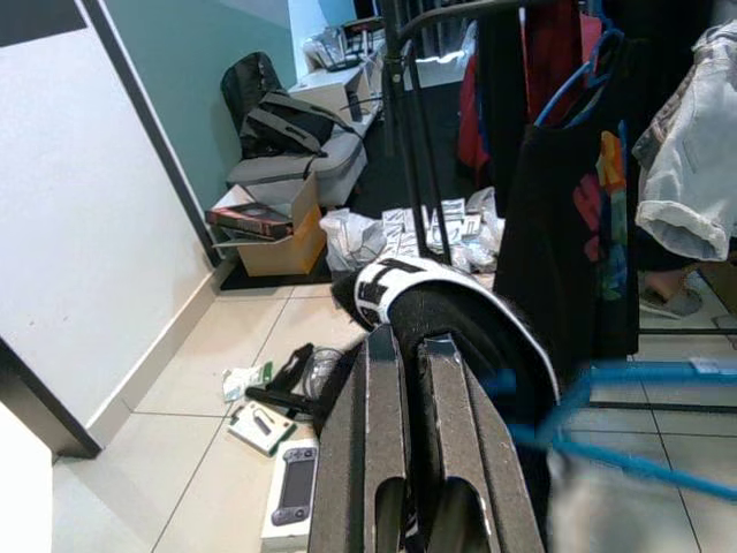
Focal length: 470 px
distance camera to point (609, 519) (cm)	92
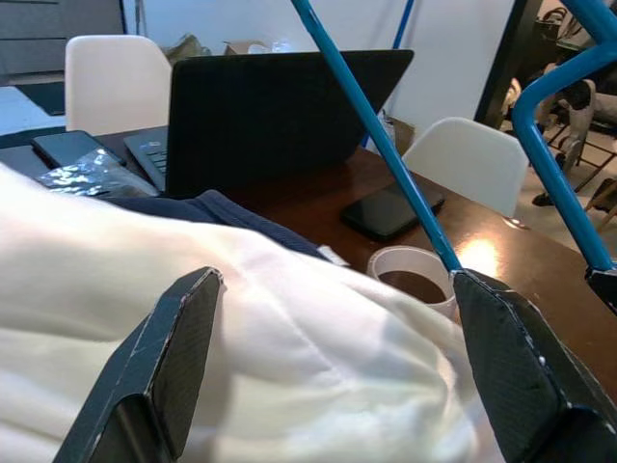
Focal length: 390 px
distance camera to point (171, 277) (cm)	11
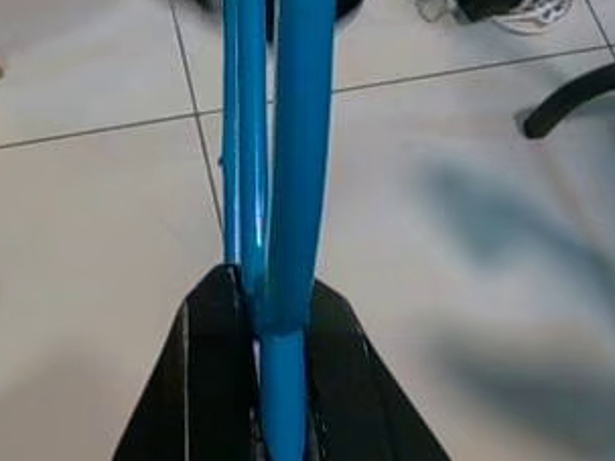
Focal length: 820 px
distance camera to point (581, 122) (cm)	106
